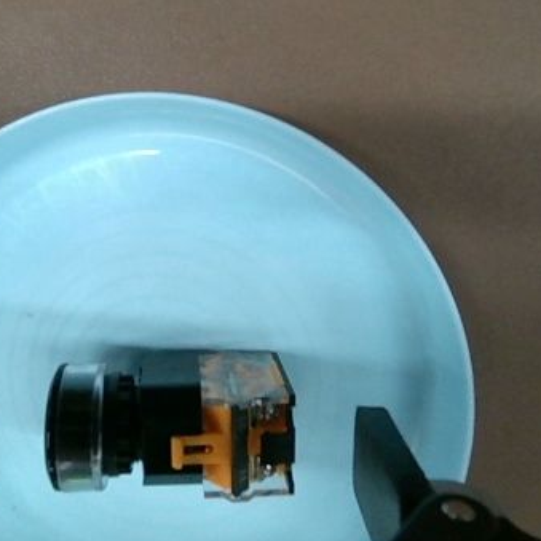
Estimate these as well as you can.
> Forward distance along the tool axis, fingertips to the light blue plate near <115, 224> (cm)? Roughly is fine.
Around 3 centimeters.
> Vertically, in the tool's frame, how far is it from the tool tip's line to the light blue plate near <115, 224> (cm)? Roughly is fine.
5 centimeters up.
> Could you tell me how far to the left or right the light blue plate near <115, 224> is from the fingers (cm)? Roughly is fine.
2 centimeters to the left.
